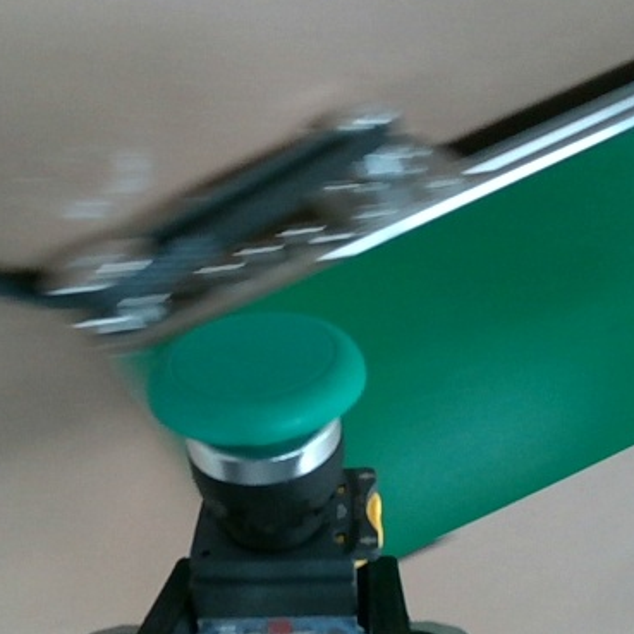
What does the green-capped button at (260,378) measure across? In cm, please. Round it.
4
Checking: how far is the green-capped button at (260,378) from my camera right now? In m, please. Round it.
0.11
